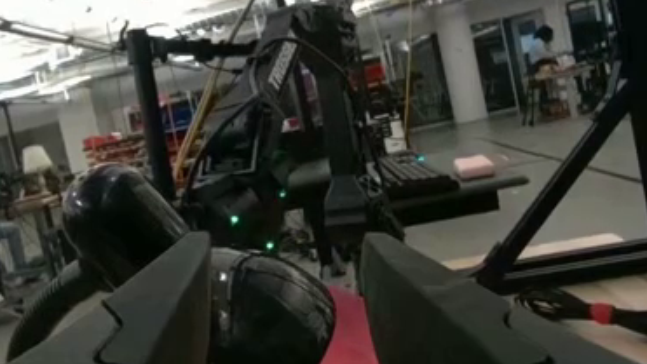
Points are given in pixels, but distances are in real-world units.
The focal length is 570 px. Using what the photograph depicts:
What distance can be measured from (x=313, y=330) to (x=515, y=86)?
5589 mm

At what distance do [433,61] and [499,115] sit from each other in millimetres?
797

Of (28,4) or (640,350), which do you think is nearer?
(640,350)

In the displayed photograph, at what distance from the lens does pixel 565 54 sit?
5.581 m

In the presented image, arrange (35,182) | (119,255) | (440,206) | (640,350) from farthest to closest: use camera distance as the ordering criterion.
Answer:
(35,182) > (440,206) > (640,350) > (119,255)

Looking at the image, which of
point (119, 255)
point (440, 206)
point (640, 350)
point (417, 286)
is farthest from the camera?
point (440, 206)

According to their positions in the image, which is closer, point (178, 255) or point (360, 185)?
point (178, 255)

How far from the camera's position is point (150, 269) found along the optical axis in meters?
0.085

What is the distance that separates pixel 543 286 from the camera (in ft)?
2.462

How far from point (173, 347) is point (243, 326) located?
9.83 inches

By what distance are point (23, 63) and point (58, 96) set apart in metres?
0.461

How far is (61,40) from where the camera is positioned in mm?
4933

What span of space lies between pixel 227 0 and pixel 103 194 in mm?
5153

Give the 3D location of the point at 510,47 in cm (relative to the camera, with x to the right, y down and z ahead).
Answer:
(170.4, -125.7, 551.1)

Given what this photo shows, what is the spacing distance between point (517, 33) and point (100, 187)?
5.724m

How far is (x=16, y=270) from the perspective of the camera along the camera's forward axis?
13.014 feet

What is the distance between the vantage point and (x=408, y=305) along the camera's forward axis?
0.285 feet

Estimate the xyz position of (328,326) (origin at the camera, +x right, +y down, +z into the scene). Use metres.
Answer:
(0.001, 0.084, 0.336)

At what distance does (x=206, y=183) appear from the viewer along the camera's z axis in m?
0.517

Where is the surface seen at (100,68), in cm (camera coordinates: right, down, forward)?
(-212.0, -107.7, 507.7)

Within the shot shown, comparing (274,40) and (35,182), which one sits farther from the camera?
(35,182)

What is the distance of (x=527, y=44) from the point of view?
5526 millimetres

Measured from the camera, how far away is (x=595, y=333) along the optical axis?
61.0 cm
